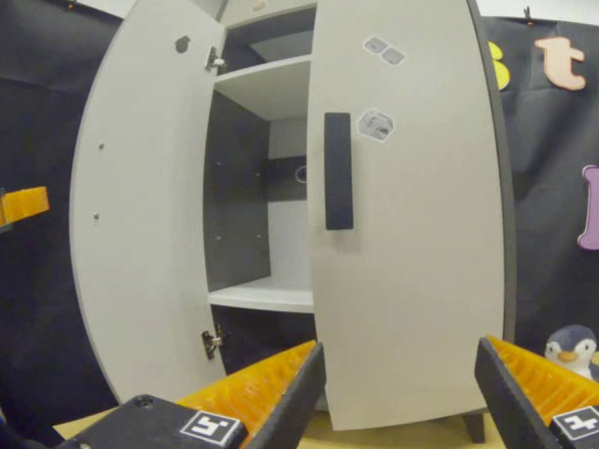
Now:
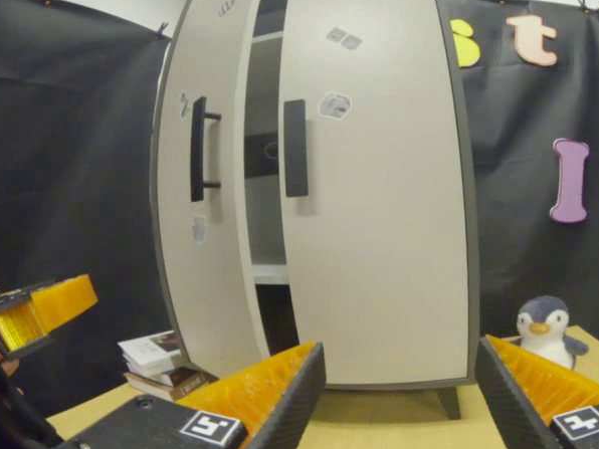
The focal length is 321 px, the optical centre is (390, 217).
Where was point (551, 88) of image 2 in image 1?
[580, 113]
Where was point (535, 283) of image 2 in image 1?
[561, 312]
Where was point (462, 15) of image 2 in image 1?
[492, 37]
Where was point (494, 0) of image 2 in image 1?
[523, 21]
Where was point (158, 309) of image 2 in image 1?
hidden
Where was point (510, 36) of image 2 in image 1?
[539, 59]
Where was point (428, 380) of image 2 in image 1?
[456, 408]
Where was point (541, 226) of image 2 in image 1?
[568, 254]
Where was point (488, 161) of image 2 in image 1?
[520, 186]
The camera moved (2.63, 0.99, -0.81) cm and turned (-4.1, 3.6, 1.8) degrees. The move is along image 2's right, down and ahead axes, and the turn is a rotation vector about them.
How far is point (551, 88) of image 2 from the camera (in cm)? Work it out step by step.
In image 1: (580, 113)
Lens distortion: too large to triangulate
Estimated depth ≈ 88.1 cm
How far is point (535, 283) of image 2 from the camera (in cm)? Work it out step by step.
In image 1: (561, 312)
Lens distortion: too large to triangulate
Estimated depth ≈ 94.7 cm
